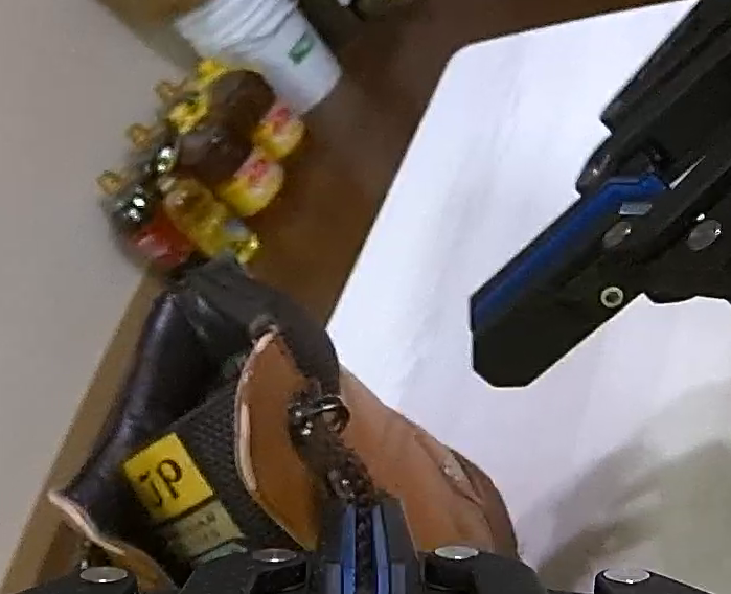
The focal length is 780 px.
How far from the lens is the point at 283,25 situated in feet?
7.29

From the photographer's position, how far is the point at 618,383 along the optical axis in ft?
1.12

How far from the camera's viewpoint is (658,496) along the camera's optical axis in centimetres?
30.0

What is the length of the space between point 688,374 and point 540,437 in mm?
74

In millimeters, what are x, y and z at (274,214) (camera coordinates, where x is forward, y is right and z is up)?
(2106, -245, 222)

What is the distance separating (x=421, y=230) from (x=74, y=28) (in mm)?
1933

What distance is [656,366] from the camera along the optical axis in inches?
13.19

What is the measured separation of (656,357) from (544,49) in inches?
10.32

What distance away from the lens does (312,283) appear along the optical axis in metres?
1.84

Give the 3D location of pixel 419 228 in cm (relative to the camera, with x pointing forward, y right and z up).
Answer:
(49.1, 3.4, 4.3)

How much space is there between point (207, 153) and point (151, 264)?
42.7 centimetres

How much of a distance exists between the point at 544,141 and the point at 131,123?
1937 millimetres

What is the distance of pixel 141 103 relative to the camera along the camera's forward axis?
2.22 metres

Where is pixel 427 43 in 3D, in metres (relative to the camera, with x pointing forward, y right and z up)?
(2.207, 0.181, 0.741)

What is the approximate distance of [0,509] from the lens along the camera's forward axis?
1.75 m

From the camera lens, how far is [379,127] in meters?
2.06

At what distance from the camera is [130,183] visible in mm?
1993

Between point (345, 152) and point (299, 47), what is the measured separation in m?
0.42
